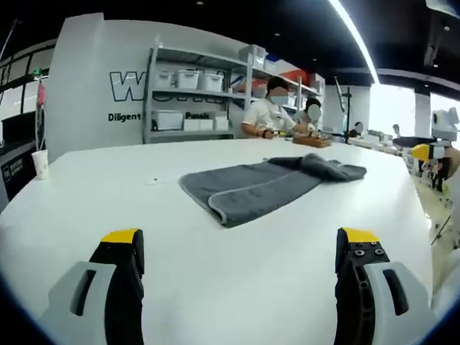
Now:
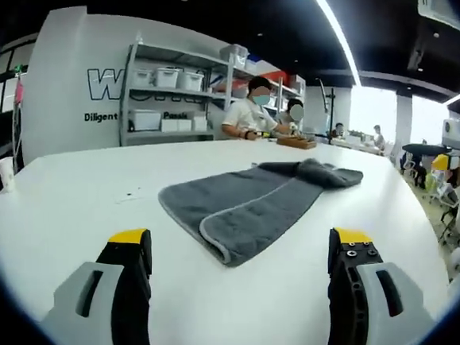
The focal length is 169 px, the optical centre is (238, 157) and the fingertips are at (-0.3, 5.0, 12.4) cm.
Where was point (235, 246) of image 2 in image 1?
[232, 213]
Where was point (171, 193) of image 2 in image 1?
[189, 179]
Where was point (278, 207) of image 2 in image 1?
[274, 192]
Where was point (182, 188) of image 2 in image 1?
[198, 176]
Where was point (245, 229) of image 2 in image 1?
[243, 203]
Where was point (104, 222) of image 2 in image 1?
[127, 205]
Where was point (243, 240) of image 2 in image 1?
[240, 210]
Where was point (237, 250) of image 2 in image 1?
[234, 215]
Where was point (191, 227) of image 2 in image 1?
[202, 200]
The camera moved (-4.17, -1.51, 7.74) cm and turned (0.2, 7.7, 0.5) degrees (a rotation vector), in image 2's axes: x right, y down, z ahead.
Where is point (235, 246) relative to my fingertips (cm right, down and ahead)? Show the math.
In image 1: (232, 213)
Lens distortion: too large to triangulate
Depth ≈ 18.7 cm
Right of the camera ≈ -0.3 cm
Down from the camera ≈ 11.0 cm
Offset = (right, down, depth) − fingertips = (-0.3, 11.0, 18.7) − (-0.3, 5.0, 12.4) = (0.0, 6.0, 6.3) cm
Between the fingers? no
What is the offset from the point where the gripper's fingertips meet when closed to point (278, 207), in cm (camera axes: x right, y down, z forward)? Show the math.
In image 1: (274, 192)
Lens distortion: small
Without the rotation = (274, 192) rotated by (-0.2, -7.7, -0.5) degrees = (251, 192)
Shift in x = 251 − 278 = -27 px
Pixels from centre = 251 − 238 = 13 px
Depth = (focal length × move right − pixels from centre × move ahead) / shift = (169 × (-4.17) − 13 × 7.74) / (-27) = (-704.73 − 100.62) / (-27) = -805.35 / (-27) = 29.8 cm
Right of the camera ≈ 7.6 cm
Down from the camera ≈ 9.5 cm
Offset = (right, down, depth) − fingertips = (7.6, 9.5, 29.8) − (-0.3, 5.0, 12.4) = (7.9, 4.5, 17.4) cm
Between the fingers? no
